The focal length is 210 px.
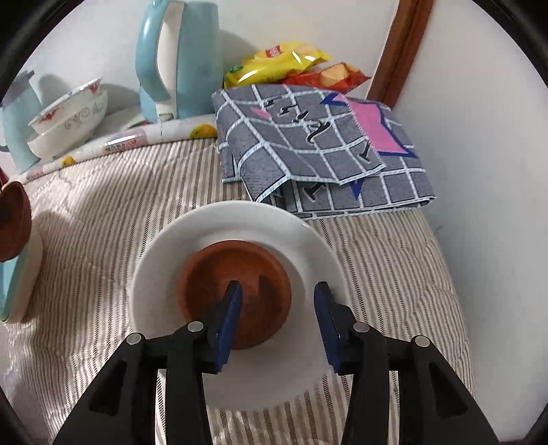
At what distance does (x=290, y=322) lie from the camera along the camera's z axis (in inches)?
5.15

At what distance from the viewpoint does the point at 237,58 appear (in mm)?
306

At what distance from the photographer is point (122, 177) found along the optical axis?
0.677 ft

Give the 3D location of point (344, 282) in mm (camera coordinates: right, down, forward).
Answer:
(38, 28, 115)

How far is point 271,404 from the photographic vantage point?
0.248 ft

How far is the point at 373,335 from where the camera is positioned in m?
0.07

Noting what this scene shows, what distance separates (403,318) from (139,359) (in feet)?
0.69

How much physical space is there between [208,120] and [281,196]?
0.497 feet

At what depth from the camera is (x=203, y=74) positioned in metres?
0.23

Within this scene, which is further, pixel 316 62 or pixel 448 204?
pixel 448 204

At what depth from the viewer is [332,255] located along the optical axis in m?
0.12

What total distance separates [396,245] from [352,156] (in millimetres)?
114

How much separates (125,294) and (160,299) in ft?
0.23

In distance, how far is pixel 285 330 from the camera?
0.419 feet

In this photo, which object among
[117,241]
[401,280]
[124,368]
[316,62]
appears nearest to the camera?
[124,368]

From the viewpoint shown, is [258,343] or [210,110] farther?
[210,110]

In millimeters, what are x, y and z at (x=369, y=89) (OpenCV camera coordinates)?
(227, -359, 397)

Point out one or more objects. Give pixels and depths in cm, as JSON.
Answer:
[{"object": "white bowl", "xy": [171, 264], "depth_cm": 11.9}, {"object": "checked towel", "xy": [308, 144], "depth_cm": 21.6}]
